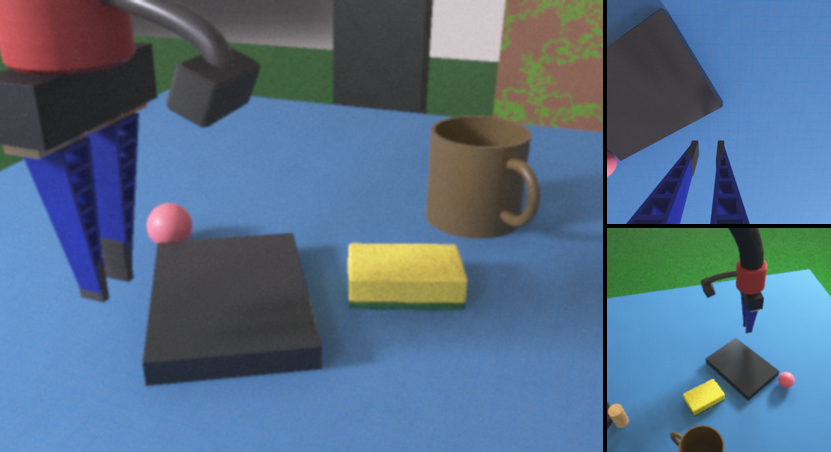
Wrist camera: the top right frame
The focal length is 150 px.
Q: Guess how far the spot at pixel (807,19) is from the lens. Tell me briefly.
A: Around 16.4 centimeters.
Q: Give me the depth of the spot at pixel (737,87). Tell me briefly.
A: Roughly 19.8 centimeters from the viewpoint.
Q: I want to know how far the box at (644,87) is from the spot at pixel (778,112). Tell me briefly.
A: roughly 17.1 centimeters
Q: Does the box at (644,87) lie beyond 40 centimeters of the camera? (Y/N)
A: N
